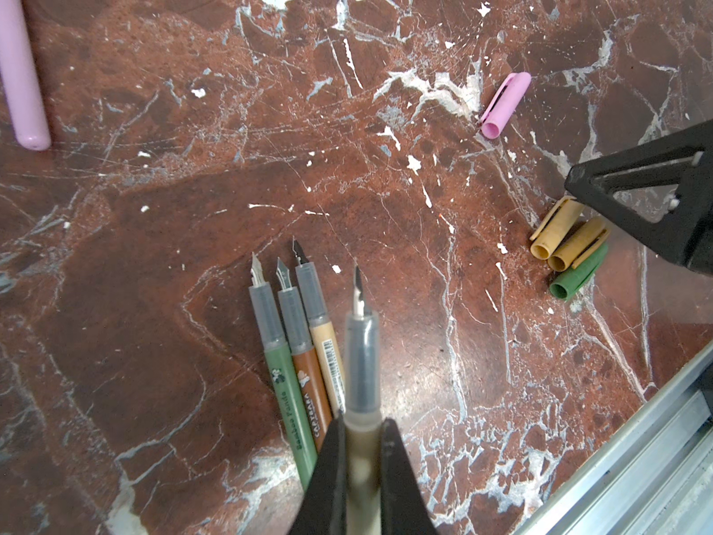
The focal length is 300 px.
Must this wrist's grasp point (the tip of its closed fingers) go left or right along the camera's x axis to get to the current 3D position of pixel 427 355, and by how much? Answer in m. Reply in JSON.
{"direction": "right", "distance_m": 0.041}

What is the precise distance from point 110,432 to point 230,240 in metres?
0.093

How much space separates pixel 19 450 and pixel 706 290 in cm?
47.5

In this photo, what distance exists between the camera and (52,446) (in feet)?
0.421

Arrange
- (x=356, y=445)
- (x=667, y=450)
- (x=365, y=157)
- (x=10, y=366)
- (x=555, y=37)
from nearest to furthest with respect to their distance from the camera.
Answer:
(x=356, y=445), (x=10, y=366), (x=365, y=157), (x=667, y=450), (x=555, y=37)

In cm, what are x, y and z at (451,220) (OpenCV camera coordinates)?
(6.3, -2.9, 19.6)

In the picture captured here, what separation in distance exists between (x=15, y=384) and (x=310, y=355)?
120 mm

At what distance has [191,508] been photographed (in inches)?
5.44

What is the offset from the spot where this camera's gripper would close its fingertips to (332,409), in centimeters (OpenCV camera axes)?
(-1.4, 1.7, 6.0)

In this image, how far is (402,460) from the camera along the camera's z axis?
0.243 feet

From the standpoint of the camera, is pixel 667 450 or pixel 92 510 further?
pixel 667 450

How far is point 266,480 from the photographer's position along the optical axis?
148mm

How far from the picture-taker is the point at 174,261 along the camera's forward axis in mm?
149

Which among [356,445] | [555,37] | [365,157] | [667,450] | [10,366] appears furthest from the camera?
[555,37]

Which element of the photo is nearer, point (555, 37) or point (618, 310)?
point (618, 310)

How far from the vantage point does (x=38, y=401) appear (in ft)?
0.423

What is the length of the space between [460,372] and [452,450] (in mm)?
42

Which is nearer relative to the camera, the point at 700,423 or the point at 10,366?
the point at 10,366

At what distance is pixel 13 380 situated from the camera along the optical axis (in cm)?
12.8

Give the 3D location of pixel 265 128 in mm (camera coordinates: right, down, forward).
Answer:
(-51, -73, 170)

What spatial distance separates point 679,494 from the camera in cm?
21.6

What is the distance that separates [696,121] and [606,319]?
24.1 cm

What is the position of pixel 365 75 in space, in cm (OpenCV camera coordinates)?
(0.6, -11.5, 19.2)

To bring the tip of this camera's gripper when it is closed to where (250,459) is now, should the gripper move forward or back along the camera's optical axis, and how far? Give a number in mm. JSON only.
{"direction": "forward", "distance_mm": 53}

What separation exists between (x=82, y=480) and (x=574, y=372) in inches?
11.07

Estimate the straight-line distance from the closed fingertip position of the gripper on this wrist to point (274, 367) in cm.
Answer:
6.7

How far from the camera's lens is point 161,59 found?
159 mm
